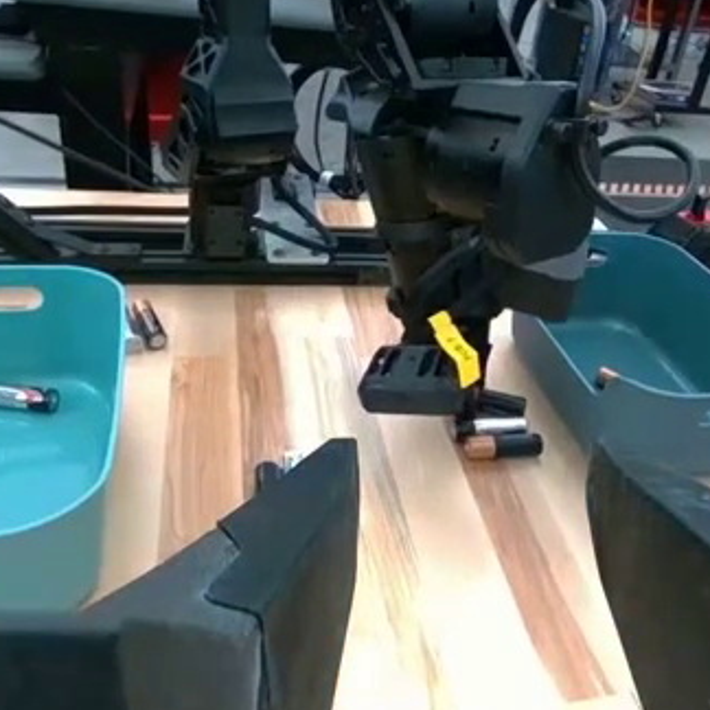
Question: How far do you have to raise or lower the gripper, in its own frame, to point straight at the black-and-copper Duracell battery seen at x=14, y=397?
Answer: down 116 millimeters

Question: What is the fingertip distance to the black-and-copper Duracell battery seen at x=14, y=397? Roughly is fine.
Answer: 387 millimeters

